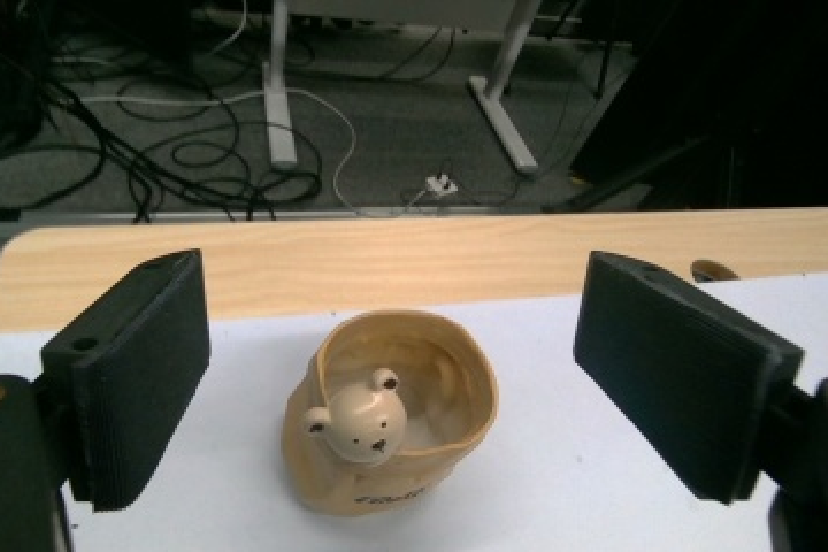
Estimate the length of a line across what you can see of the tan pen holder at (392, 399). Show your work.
Physical size ~ 10.4 cm
Edge pixels: (299, 494), (463, 329)
Size in pixels = sqrt((463 - 299)**2 + (494 - 329)**2) = 233 px
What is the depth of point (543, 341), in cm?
32.6
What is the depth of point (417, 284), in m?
0.366
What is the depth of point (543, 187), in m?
1.519
